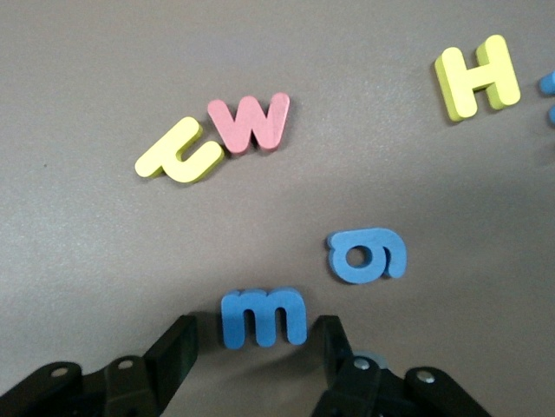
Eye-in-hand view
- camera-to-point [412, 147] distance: 15.5 cm.
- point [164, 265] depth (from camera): 15.2 cm.
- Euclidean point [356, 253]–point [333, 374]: 5.4 cm.
